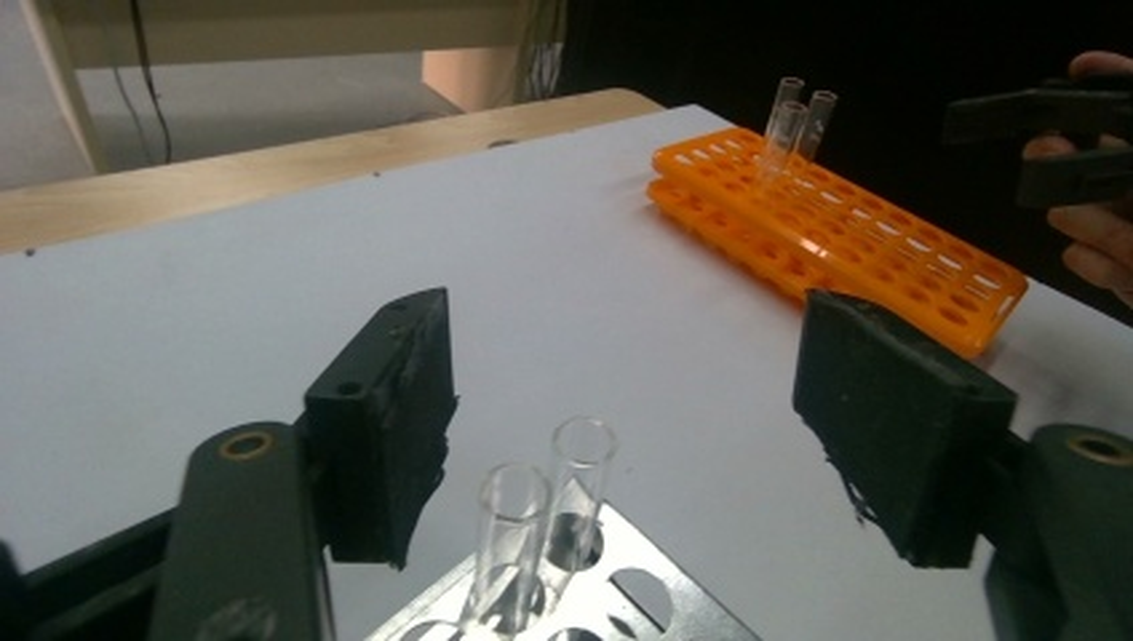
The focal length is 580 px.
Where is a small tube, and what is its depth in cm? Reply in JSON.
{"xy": [819, 108], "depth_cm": 37.9}
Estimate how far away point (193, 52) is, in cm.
128.8
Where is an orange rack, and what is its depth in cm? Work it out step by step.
Location: (792, 220)
Edges: (656, 152), (994, 330)
Span in the image = √((994 - 656)² + (330 - 152)²) = 382 px
Actual span ≈ 24.1 cm
Depth = focal length · actual span / span in the image = 580 · 24.1 / 382 = 36.6 cm
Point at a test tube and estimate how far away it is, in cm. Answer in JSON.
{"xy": [506, 596], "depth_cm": 13.9}
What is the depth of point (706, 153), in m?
0.448
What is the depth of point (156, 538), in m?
0.062
